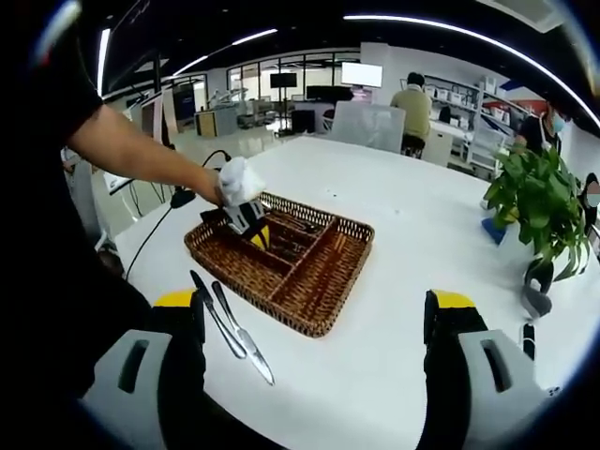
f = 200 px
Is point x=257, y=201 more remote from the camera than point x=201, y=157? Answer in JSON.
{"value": false}
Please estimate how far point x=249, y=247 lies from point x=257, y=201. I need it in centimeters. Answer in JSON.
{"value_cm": 9}
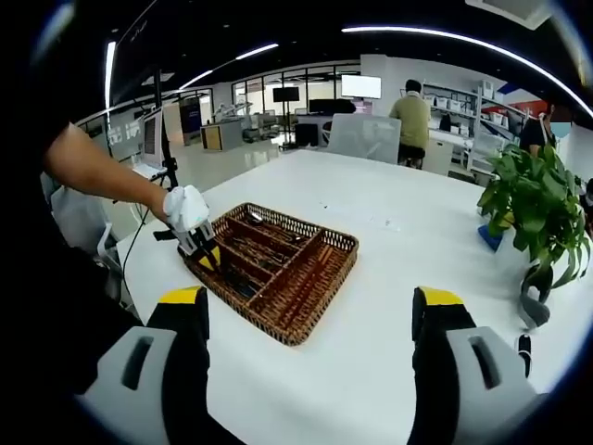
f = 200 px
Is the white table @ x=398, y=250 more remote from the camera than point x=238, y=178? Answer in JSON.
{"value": false}
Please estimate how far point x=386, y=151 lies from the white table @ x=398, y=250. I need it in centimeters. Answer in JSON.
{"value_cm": 78}
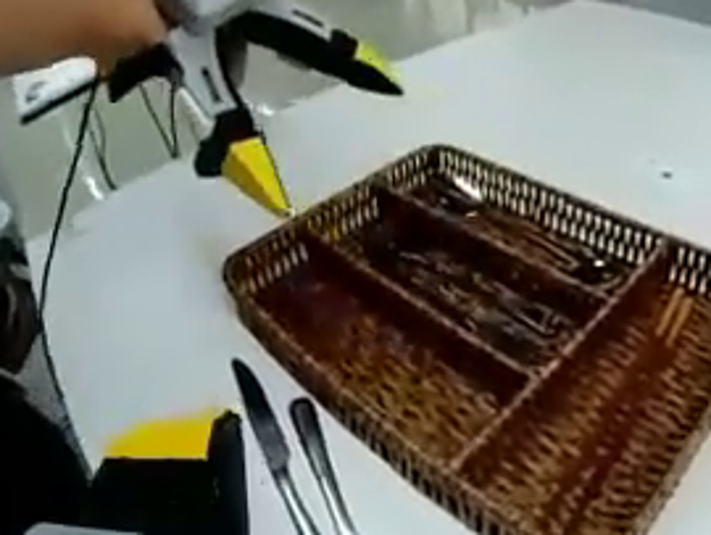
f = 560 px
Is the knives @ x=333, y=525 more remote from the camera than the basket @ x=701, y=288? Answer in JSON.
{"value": false}
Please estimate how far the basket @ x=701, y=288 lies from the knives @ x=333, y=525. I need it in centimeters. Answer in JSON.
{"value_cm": 32}
